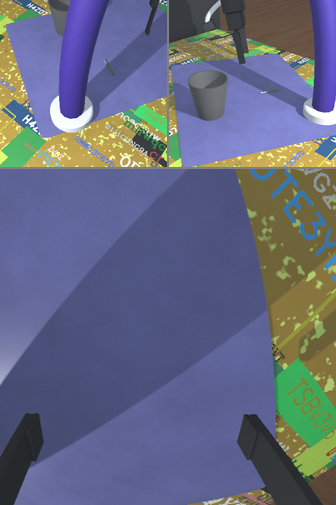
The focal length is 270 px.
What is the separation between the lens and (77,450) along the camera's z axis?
0.579 feet

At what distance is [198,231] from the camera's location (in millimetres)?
111

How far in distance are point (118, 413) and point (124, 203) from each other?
4.69 inches

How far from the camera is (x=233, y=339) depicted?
13.6 centimetres

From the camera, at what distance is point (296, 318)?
13.3 centimetres

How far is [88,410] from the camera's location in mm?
157

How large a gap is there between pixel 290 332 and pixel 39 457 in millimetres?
202

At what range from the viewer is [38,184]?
9.7 cm

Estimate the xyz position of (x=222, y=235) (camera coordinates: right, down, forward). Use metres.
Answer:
(0.025, -0.045, 0.112)

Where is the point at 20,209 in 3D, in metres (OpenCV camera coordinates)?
(-0.067, -0.060, 0.101)

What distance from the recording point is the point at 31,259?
0.371 feet

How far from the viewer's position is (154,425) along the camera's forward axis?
0.536 feet

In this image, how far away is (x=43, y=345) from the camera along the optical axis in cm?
13.5

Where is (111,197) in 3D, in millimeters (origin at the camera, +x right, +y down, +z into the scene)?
(-23, -60, 103)
